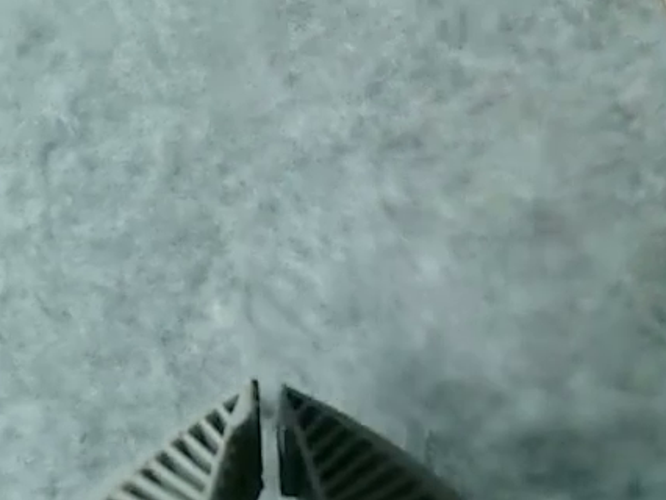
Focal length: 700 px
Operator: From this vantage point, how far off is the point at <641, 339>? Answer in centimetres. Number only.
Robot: 16.2
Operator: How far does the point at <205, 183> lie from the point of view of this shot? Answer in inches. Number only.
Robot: 8.2
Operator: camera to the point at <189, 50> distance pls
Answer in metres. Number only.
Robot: 0.236
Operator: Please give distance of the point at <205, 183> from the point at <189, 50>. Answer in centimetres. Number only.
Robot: 5.4
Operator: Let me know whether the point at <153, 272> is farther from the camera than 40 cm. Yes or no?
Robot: no
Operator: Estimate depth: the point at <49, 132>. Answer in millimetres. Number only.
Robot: 233
